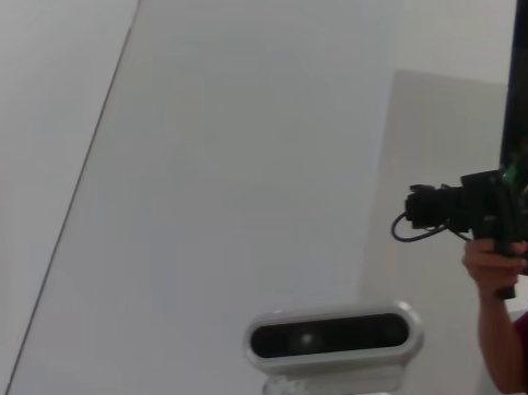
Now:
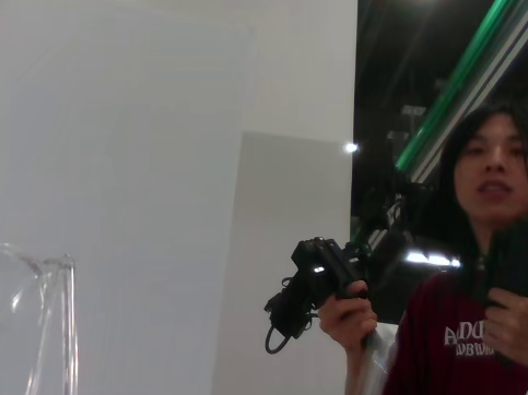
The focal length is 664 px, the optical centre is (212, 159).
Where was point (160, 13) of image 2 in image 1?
out of view
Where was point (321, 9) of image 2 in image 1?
out of view
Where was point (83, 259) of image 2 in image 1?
[234, 185]
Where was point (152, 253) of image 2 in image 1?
[299, 184]
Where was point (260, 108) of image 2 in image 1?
[407, 45]
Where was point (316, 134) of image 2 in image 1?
[467, 74]
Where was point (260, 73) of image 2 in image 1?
[410, 8]
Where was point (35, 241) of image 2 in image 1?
[191, 165]
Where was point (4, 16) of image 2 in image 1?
out of view
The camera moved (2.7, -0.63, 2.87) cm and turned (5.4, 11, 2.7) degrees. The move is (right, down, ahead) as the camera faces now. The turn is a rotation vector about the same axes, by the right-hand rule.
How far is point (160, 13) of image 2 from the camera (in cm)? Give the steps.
Same point in image 1: out of view, so can't triangulate
Depth by eye ≈ 106.0 cm
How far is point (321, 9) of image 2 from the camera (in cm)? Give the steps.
Same point in image 1: out of view, so can't triangulate
Depth by eye ≈ 241.7 cm
